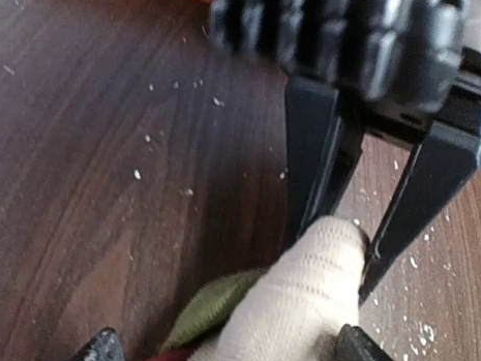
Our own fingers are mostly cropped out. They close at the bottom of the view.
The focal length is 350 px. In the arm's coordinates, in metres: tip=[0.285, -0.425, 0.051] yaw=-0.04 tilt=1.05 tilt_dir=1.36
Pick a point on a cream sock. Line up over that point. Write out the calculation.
Cream sock: pixel (271, 359)
Spot straight below the gripper: (230, 345)
Error right in the picture ≈ 0.010 m
Error up in the picture ≈ -0.005 m
Picture right, in the arm's axes = (cos(yaw), sin(yaw)) = (cos(-0.04), sin(-0.04)) = (0.999, -0.040)
Picture up, in the arm's axes = (-sin(yaw), cos(yaw)) = (0.040, 0.999)
Move = error right × picture right + error up × picture up = 0.010 × (0.999, -0.040) + (-0.005) × (0.040, 0.999) = (0.010, -0.005) m
Target = tip + move = (0.285, -0.425) + (0.010, -0.005) = (0.295, -0.430) m
Length of the move = √(0.010² + (-0.005)²) = 0.011 m
Already lined up (within 0.02 m)? 0.011 < 0.02, so yes
